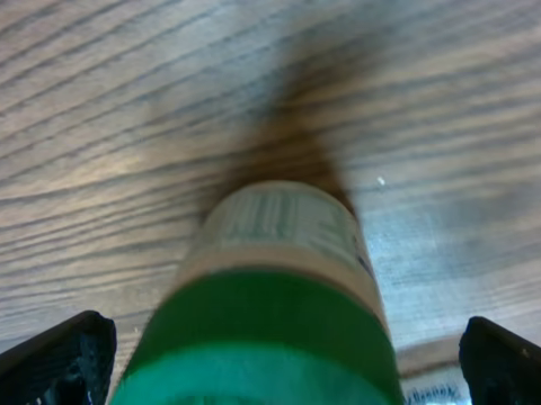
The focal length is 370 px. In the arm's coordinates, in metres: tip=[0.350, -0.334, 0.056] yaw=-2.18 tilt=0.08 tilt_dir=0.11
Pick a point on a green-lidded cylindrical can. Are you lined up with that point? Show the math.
Green-lidded cylindrical can: at (266, 333)
Going straight down, the gripper lands at: (289, 230)
Offset right in the picture ≈ -0.001 m
Offset up in the picture ≈ 0.019 m (measured in the arm's xy plane; from this camera angle, the point appears below the landing spot)
Picture right, in the arm's axes = (cos(yaw), sin(yaw)) = (cos(-2.18), sin(-2.18)) = (-0.572, -0.820)
Picture up, in the arm's axes = (-sin(yaw), cos(yaw)) = (0.820, -0.572)
Move = offset right × picture right + offset up × picture up = -0.001 × (-0.572, -0.820) + 0.019 × (0.820, -0.572) = (0.016, -0.010) m
Target = tip + move = (0.350, -0.334) + (0.016, -0.010) = (0.366, -0.344) m
Length of the move = √(0.016² + (-0.010)²) = 0.019 m
Lined up (within 0.02 m)? 0.019 < 0.02, so yes
